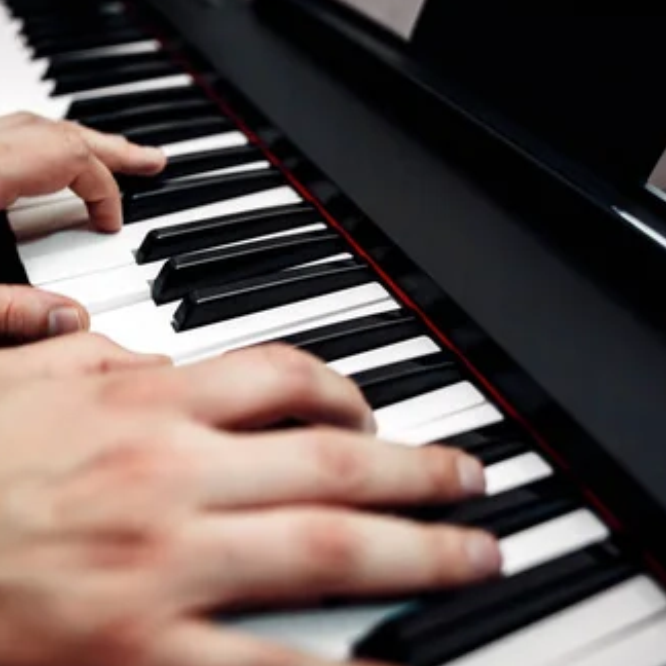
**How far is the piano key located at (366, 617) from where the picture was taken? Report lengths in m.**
Its depth is about 0.322 m.

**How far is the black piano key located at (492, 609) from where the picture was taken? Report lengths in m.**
Its depth is about 0.329 m.

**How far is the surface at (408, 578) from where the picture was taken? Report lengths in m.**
Its depth is about 0.316 m.

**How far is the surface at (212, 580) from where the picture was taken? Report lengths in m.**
Its depth is about 0.302 m.

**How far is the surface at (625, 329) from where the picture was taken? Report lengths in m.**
Its depth is about 0.400 m.

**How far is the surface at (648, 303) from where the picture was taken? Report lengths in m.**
Its depth is about 0.411 m.

